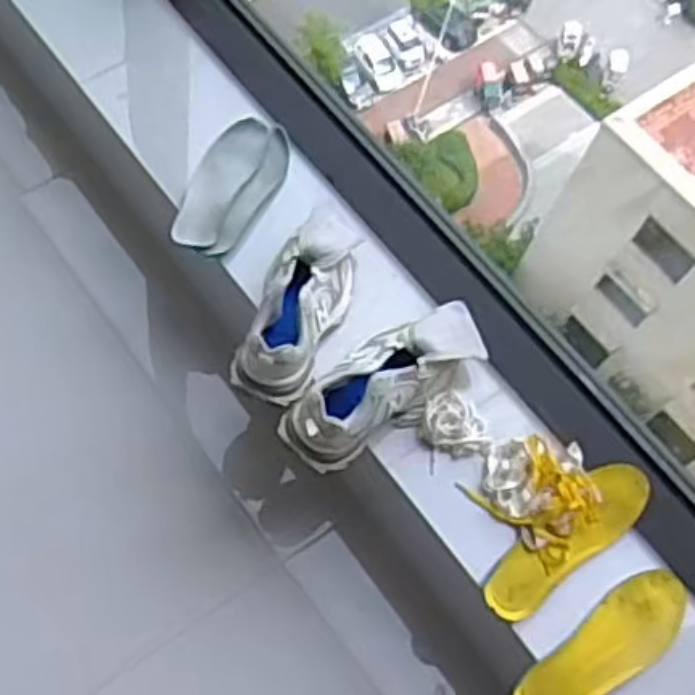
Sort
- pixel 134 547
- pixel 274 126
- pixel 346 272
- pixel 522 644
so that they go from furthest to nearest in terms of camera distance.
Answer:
1. pixel 134 547
2. pixel 274 126
3. pixel 346 272
4. pixel 522 644

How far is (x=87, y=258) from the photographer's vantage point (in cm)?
220.2

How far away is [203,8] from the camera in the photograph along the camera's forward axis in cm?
152.6

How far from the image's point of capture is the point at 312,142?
143.9 cm

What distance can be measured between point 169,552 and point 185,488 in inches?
5.04

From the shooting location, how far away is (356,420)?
115.7 cm

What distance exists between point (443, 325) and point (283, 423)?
25.0 centimetres

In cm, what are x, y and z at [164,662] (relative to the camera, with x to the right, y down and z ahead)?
(-33.5, 58.1, 160.6)

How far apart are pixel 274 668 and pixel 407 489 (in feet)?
2.104

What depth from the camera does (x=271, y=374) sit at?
1201mm

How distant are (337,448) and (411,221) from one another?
38.9 centimetres

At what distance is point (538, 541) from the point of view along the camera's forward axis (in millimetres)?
1185

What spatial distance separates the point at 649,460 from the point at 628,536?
0.353 feet

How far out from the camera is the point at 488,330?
1330 mm

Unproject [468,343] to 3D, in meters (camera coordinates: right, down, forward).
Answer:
(0.154, -0.003, 1.230)

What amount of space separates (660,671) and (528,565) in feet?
0.635

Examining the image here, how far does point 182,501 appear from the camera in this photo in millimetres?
1707

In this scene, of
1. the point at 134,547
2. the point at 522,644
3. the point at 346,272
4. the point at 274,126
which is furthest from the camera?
the point at 134,547

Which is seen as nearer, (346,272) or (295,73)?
(346,272)

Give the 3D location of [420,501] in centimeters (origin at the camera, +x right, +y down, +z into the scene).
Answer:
(9.2, 20.2, 120.0)

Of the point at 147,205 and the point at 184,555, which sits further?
the point at 184,555

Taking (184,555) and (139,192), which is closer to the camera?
(139,192)

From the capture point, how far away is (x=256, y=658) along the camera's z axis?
64.80 inches
